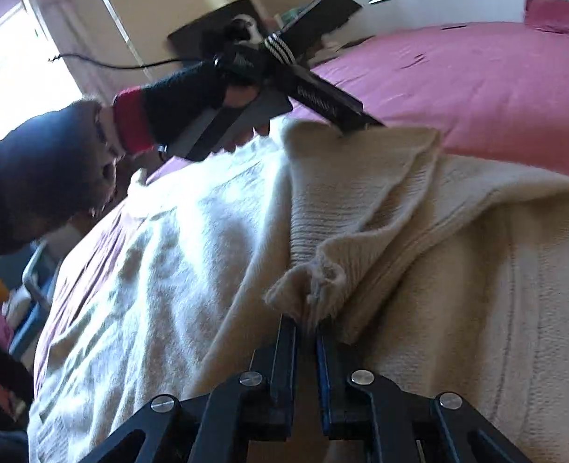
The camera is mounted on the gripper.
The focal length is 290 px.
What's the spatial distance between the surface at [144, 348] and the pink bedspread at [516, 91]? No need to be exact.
47 centimetres
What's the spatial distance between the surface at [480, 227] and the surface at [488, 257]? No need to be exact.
2 centimetres
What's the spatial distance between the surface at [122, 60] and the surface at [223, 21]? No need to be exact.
85 centimetres
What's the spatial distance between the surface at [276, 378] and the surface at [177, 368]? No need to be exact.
12 centimetres
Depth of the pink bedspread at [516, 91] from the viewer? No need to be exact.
23 centimetres
